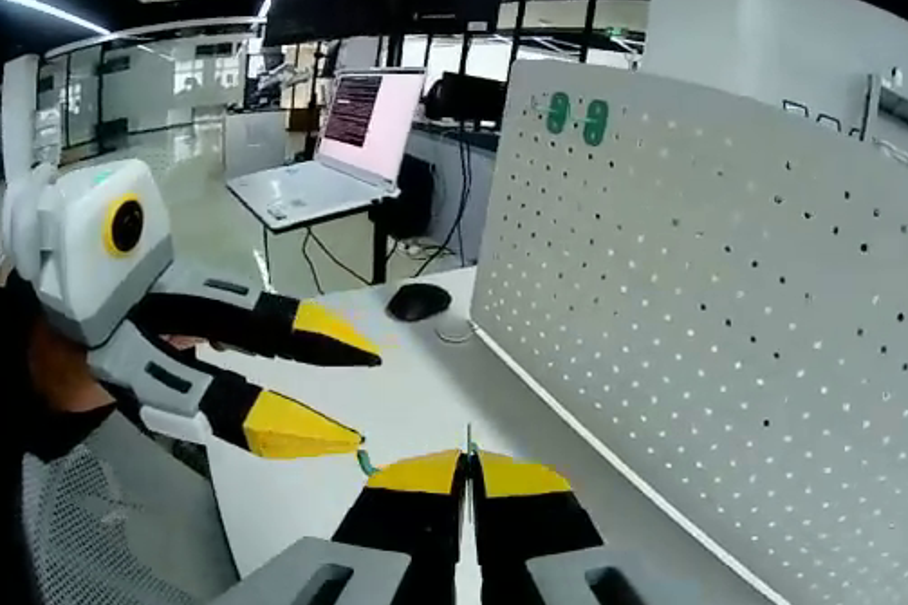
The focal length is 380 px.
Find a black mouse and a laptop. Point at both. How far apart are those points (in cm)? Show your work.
Black mouse: at (414, 302), depth: about 56.5 cm
Laptop: at (354, 170), depth: about 76.9 cm
Difference in the image plane: about 30.4 cm
Depth difference = 76.9 - 56.5 = 20.4 cm
Total distance = sqrt(difference in the image plane^2 + depth difference^2) = sqrt(30.4^2 + 20.4^2) = 36.6 cm
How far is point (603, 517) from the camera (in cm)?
29.4
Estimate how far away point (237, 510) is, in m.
0.244
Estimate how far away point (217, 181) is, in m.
3.511
